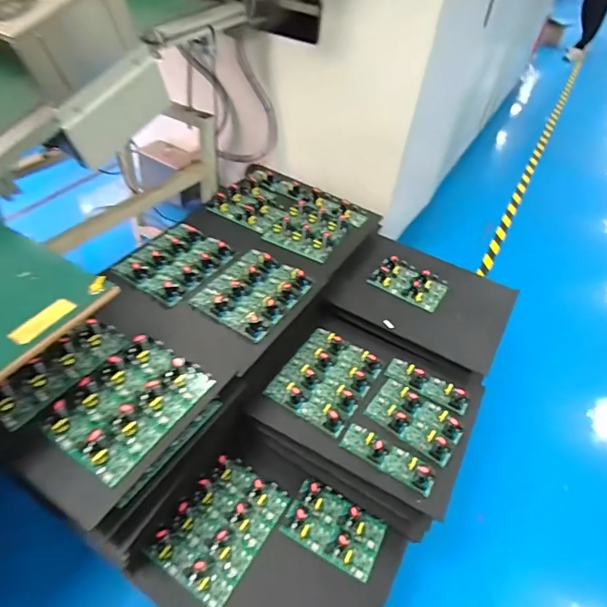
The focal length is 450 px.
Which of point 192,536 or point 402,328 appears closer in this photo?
point 192,536

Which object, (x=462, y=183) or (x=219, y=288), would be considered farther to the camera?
(x=462, y=183)

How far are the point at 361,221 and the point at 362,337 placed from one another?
38.7 centimetres

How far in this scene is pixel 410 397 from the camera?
114.1cm

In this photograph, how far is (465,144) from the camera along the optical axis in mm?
2540

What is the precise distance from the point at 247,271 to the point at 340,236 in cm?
32.7

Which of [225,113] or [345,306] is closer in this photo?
[345,306]

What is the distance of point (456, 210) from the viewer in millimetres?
2449

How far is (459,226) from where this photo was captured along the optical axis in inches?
94.51

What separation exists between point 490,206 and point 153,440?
2.298 metres

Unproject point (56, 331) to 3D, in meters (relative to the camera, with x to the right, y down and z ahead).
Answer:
(-0.457, 0.051, 0.824)

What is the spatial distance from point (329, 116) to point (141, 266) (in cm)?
97.3

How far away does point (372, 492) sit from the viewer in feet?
3.547

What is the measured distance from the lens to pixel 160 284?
114.6cm

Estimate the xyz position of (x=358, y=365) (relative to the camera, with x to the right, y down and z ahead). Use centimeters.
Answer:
(15.0, 17.1, 123.4)

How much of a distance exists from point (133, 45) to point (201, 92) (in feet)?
1.087

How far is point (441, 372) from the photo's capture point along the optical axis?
4.105ft

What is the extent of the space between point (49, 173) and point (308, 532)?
1725 millimetres

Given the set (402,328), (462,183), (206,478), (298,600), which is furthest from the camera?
(462,183)

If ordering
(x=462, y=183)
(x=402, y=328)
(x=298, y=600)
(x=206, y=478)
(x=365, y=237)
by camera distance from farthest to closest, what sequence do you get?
1. (x=462, y=183)
2. (x=365, y=237)
3. (x=402, y=328)
4. (x=206, y=478)
5. (x=298, y=600)

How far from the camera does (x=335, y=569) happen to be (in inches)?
40.08

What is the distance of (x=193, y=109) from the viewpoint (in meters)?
1.421

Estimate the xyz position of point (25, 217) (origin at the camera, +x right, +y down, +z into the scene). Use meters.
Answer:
(-1.158, -0.361, 1.843)
